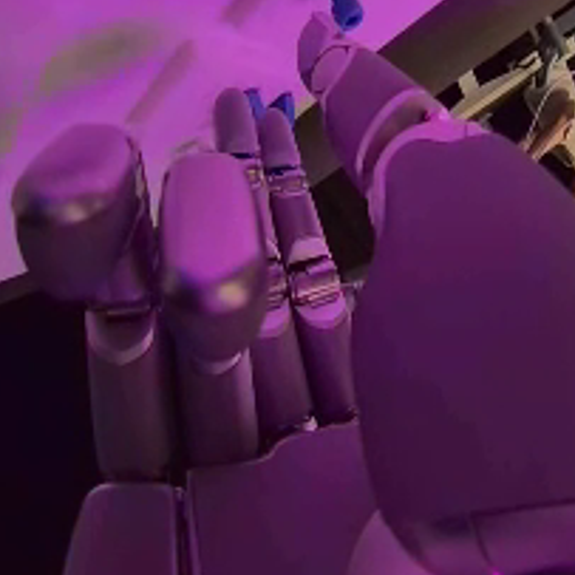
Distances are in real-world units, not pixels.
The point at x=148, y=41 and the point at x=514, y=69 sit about 166 cm from each other.
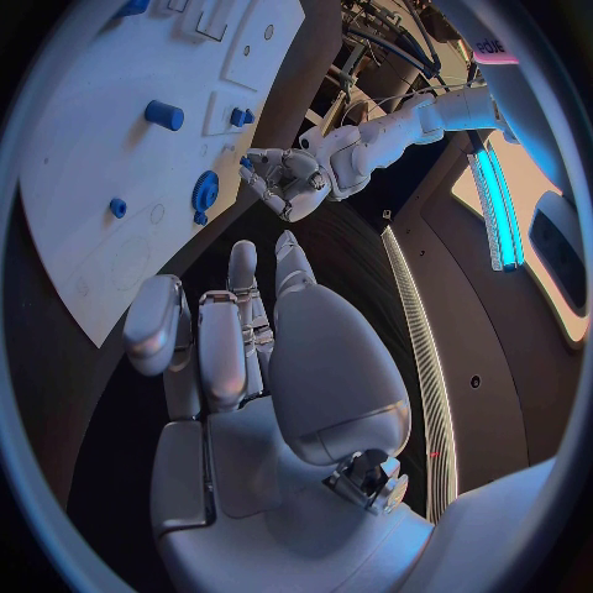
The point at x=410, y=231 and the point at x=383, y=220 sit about 71 cm from each other.
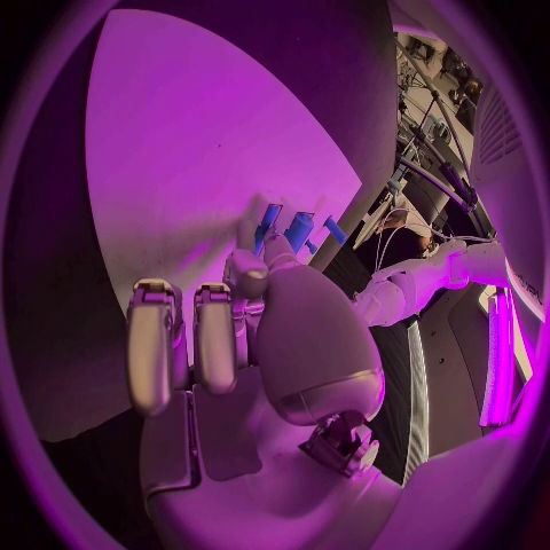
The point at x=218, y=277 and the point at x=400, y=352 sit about 273 cm from each other.
